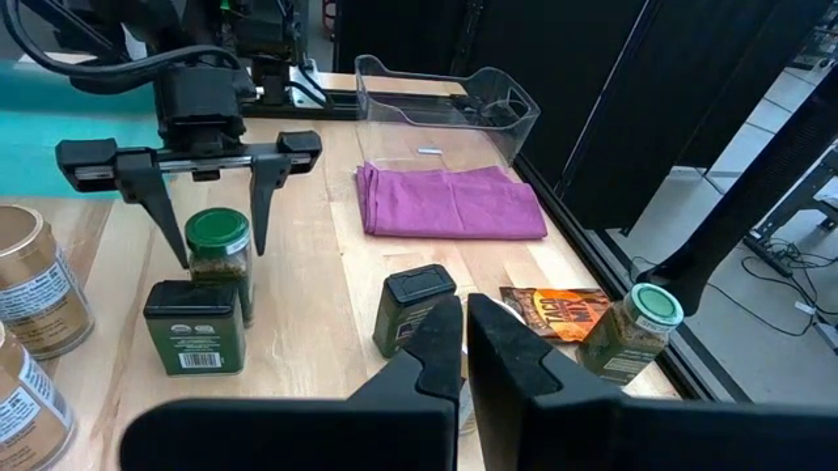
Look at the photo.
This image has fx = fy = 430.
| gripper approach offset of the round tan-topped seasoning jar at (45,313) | 0.167 m. |
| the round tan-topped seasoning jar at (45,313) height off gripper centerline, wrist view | Down by 0.100 m. |
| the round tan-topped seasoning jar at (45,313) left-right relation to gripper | Left. |
